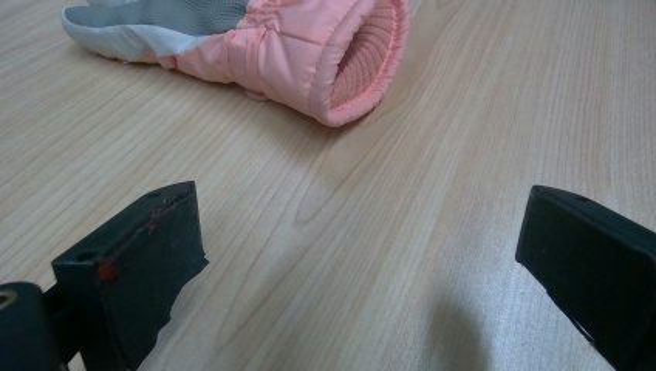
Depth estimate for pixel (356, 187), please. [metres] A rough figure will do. 0.14 metres from the camera.
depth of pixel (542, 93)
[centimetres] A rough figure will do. It's roughly 17 centimetres from the lens.
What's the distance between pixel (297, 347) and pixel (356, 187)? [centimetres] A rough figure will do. I get 6 centimetres.
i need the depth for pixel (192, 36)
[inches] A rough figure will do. About 6 inches from the camera.
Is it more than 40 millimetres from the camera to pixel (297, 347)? Yes
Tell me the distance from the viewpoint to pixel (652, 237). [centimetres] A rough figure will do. About 6 centimetres.
